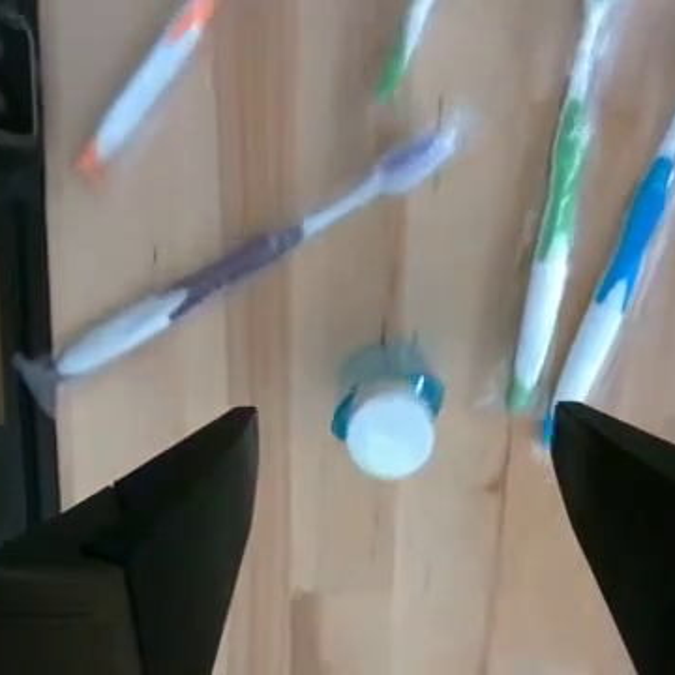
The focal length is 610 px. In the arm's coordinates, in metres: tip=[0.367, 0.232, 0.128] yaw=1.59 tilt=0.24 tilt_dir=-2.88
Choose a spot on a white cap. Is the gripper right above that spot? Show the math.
White cap: pixel (390, 424)
Where the gripper would land: (412, 380)
Offset right in the image: about -0.005 m
Offset up in the image: about -0.011 m
Image right, in the arm's axes = (cos(yaw), sin(yaw)) = (cos(1.59), sin(1.59)) = (-0.019, 1.000)
Image up, in the arm's axes = (-sin(yaw), cos(yaw)) = (-1.000, -0.019)
Move = offset right * image right + offset up * image up = -0.005 * (-0.019, 1.000) + (-0.011) * (-1.000, -0.019) = (0.011, -0.005) m
New position = tip + move = (0.367, 0.232) + (0.011, -0.005) = (0.378, 0.227) m
Distance to move = sqrt(0.011^2 + (-0.005)^2) = 0.012 m
Lined up (within 0.02 m)? 0.012 < 0.02, so yes
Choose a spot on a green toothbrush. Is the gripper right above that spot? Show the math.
Green toothbrush: pixel (574, 132)
Where the gripper would land: (412, 380)
Offset right in the image: about 0.063 m
Offset up in the image: about 0.078 m
Image right, in the arm's axes = (cos(yaw), sin(yaw)) = (cos(1.59), sin(1.59)) = (-0.019, 1.000)
Image up, in the arm's axes = (-sin(yaw), cos(yaw)) = (-1.000, -0.019)
Move = offset right * image right + offset up * image up = 0.063 * (-0.019, 1.000) + 0.078 * (-1.000, -0.019) = (-0.079, 0.062) m
New position = tip + move = (0.367, 0.232) + (-0.079, 0.062) = (0.288, 0.294) m
Distance to move = sqrt((-0.079)^2 + 0.062^2) = 0.100 m
Lined up (within 0.02 m)? 0.100 >= 0.02, so no
